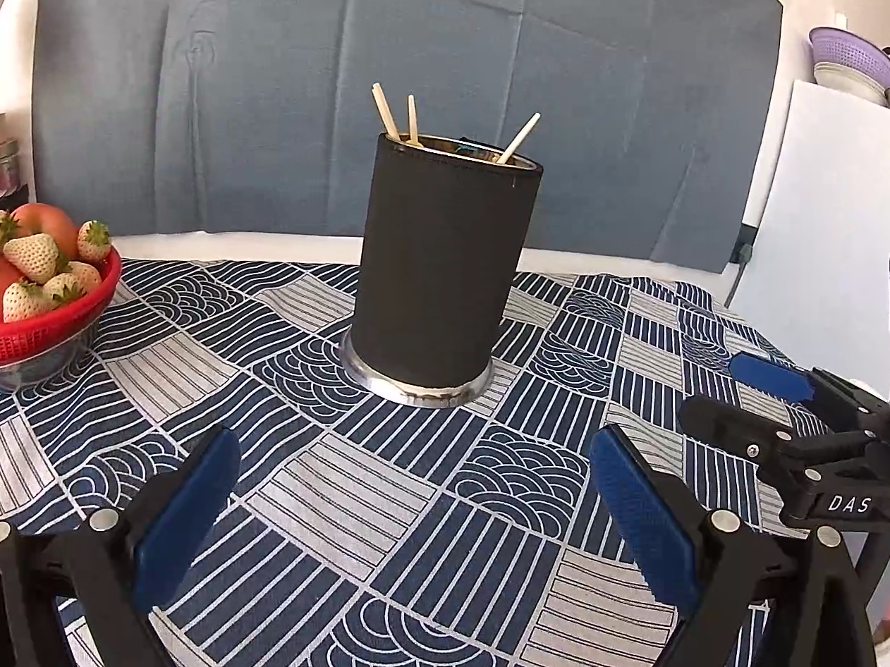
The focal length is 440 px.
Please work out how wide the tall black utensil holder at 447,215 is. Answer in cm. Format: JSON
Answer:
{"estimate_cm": 9.7}
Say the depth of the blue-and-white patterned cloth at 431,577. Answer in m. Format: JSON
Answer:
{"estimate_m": 0.173}
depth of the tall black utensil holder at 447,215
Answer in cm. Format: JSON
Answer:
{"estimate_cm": 23.2}
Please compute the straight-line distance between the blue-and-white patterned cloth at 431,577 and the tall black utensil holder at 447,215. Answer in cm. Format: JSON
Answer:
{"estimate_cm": 18.5}
